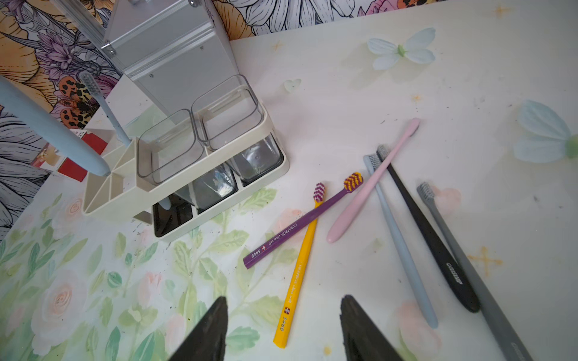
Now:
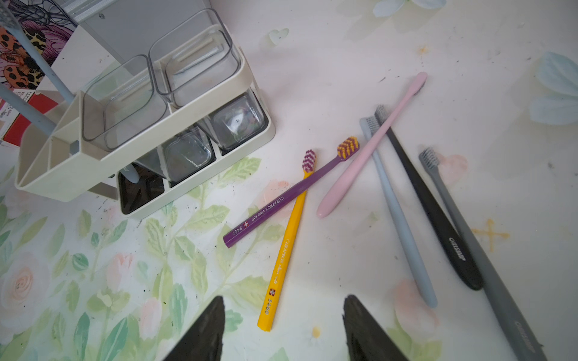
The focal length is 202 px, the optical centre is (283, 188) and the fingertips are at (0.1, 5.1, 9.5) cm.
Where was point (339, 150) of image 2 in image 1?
[346, 183]
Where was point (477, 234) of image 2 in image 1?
[472, 260]
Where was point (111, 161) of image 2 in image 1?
[156, 192]
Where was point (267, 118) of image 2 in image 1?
[282, 155]
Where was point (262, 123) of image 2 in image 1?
[278, 159]
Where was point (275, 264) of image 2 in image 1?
[289, 285]
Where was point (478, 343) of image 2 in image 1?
out of view
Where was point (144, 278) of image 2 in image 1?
[170, 296]
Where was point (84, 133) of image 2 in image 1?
[139, 171]
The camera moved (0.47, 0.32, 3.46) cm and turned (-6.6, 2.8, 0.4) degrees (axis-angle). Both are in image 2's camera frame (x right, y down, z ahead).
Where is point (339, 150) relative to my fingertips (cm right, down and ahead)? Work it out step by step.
Same point in image 1: (346, 183)
Lens distortion: small
Corrected for the turn = (346, 183) rotated by (6.6, -2.8, -0.4) degrees = (336, 159)
Shift in y = 159 − 150 = 9 px, too small to triangulate
Depth by eye ≈ 21.3 cm
Right of the camera ≈ 5.9 cm
Down from the camera ≈ -3.7 cm
From the fingertips = (right, down, depth) − fingertips = (5.9, -3.7, 21.3) − (0.1, 5.1, 9.5) = (5.8, -8.8, 11.8) cm
Is that point where the fingertips would close? no
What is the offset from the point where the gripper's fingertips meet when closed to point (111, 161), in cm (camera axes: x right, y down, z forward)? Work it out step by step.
Same point in image 1: (156, 192)
Lens distortion: small
Corrected for the turn = (156, 192) rotated by (6.6, -2.8, -0.4) degrees = (141, 169)
Shift in x = 141 − 111 = 30 px
Pixels from centre = 141 − 283 = -142 px
Depth = (focal length × move right − pixels from centre × move ahead) / shift = (202 × 0.47 − (-142) × 3.46) / 30 = (94.94 − (-491.32)) / 30 = 586.26 / 30 = 19.5 cm
Right of the camera ≈ -16.7 cm
Down from the camera ≈ -2.4 cm
From the fingertips = (right, down, depth) − fingertips = (-16.7, -2.4, 19.5) − (0.1, 5.1, 9.5) = (-16.8, -7.5, 10.0) cm
Is that point where the fingertips would close? no
